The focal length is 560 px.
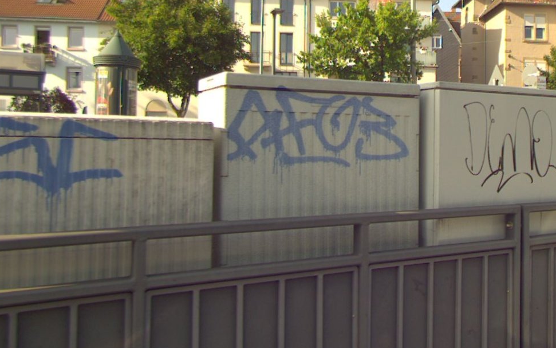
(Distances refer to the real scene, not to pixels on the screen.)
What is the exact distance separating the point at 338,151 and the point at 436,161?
0.39m

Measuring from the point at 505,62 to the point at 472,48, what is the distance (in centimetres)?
548

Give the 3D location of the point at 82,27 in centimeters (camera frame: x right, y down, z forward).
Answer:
(-1430, -1050, 4391)

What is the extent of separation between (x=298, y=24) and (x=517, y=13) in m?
17.7

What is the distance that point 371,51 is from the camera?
36532mm

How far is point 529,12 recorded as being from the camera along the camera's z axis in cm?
4233

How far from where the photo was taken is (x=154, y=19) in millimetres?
31620

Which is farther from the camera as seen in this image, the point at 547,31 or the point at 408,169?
the point at 547,31

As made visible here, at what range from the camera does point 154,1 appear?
30.9 m

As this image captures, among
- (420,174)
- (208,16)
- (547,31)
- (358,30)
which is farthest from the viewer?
(547,31)

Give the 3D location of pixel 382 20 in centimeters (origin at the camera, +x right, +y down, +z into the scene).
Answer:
(571, -804, 2998)

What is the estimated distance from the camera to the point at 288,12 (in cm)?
5174

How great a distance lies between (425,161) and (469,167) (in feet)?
0.61

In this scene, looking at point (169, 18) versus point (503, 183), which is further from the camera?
point (169, 18)

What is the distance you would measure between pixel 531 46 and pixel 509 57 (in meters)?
2.09

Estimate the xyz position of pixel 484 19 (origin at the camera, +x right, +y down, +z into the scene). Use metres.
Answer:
(18.10, -13.01, 46.71)

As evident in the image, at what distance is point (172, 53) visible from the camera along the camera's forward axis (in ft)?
106

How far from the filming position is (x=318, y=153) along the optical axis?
1927 mm

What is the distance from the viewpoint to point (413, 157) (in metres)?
2.09

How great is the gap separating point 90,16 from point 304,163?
4522 cm

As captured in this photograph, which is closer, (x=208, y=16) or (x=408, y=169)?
(x=408, y=169)

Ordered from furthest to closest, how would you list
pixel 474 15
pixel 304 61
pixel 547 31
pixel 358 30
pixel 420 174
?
pixel 474 15 → pixel 547 31 → pixel 304 61 → pixel 358 30 → pixel 420 174

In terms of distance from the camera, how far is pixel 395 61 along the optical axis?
32883 mm
